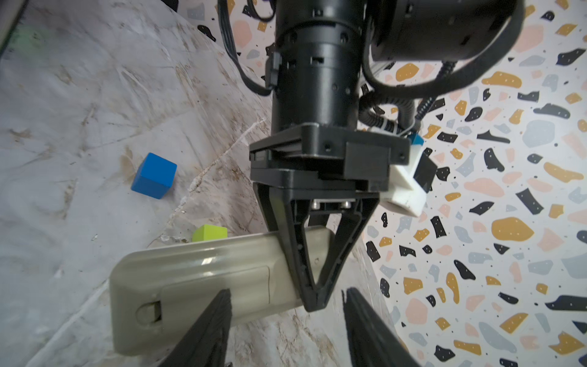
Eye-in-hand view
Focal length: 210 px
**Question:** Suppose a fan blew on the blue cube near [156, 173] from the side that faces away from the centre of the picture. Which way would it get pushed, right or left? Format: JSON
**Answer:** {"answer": "right"}

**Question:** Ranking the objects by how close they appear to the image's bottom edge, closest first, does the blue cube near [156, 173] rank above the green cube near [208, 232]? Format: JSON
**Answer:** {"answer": "no"}

